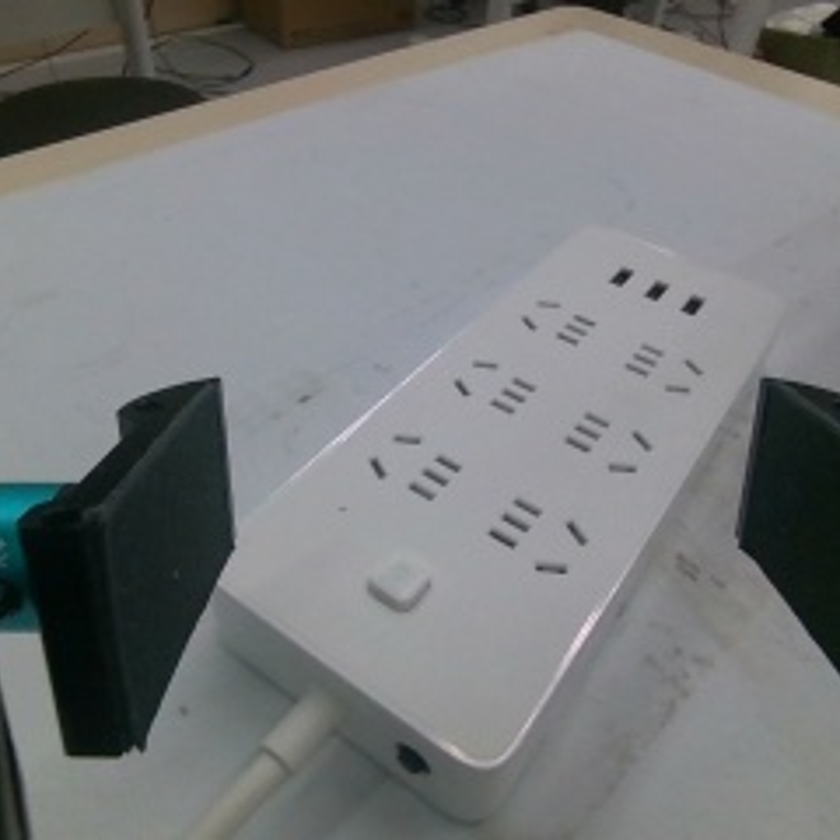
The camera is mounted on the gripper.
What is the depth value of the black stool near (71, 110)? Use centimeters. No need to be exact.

About 97 cm.

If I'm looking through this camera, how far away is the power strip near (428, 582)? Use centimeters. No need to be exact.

About 18 cm.

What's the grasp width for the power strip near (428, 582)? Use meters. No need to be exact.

About 0.08 m.

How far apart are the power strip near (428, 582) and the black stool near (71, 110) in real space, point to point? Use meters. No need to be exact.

About 1.01 m.

